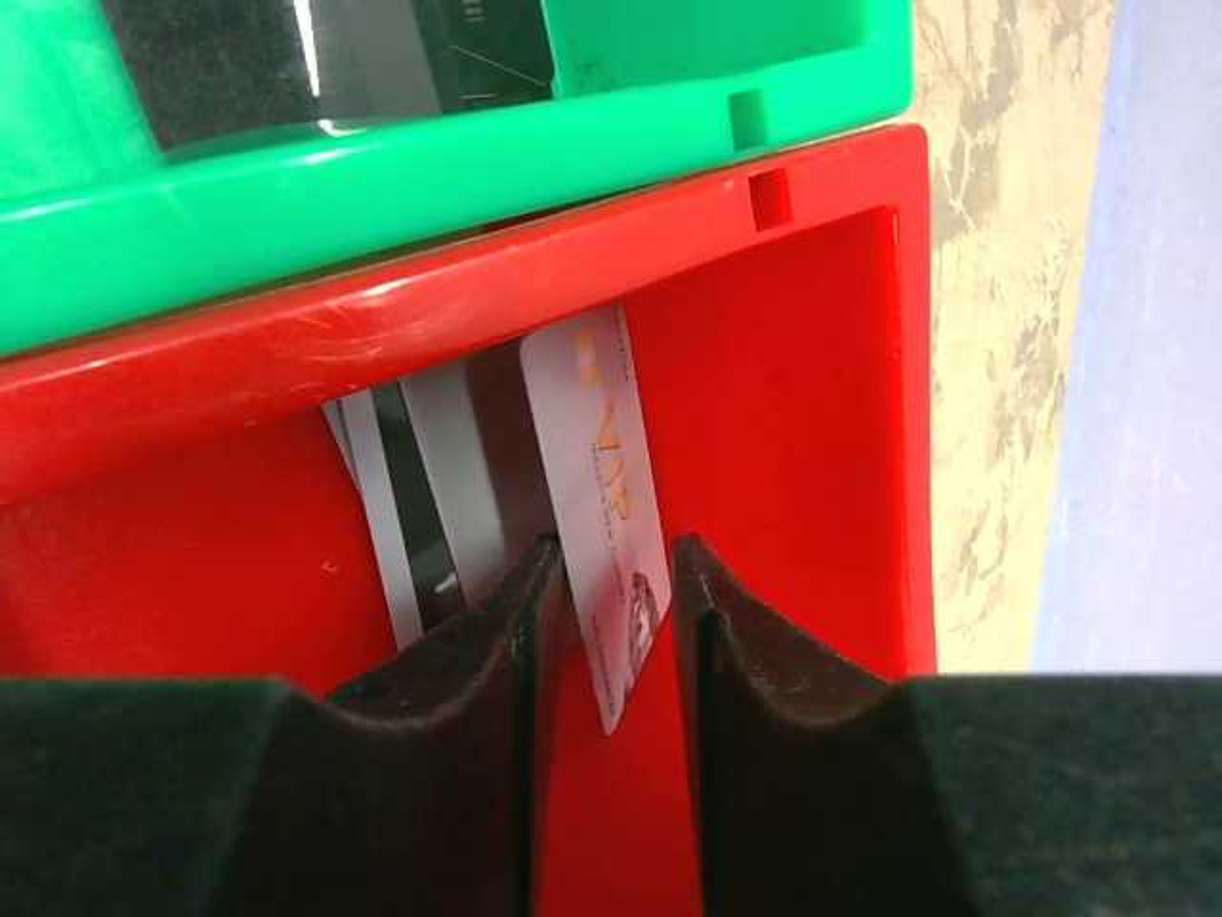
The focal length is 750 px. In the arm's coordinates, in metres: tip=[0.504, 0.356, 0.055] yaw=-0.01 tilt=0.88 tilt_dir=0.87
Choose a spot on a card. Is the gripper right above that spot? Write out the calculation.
Card: at (579, 371)
Where the gripper would land: (589, 535)
Offset right in the image: about 0.000 m
Offset up in the image: about 0.034 m
Image right, in the arm's axes = (cos(yaw), sin(yaw)) = (cos(-0.01), sin(-0.01)) = (1.000, -0.010)
Image up, in the arm's axes = (-sin(yaw), cos(yaw)) = (0.010, 1.000)
Move = offset right * image right + offset up * image up = 0.000 * (1.000, -0.010) + 0.034 * (0.010, 1.000) = (0.000, 0.034) m
New position = tip + move = (0.504, 0.356) + (0.000, 0.034) = (0.504, 0.390) m
Distance to move = sqrt(0.000^2 + 0.034^2) = 0.034 m
Lined up (within 0.02 m)? 0.034 >= 0.02, so no
